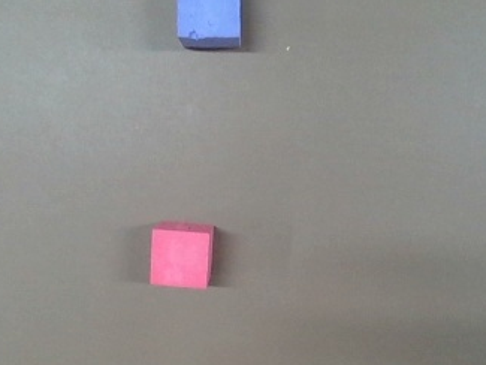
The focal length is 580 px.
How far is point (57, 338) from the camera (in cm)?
68.3
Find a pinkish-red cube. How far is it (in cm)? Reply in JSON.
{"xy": [180, 244], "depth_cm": 59.9}
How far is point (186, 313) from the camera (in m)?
0.671
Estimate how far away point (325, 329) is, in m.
0.667
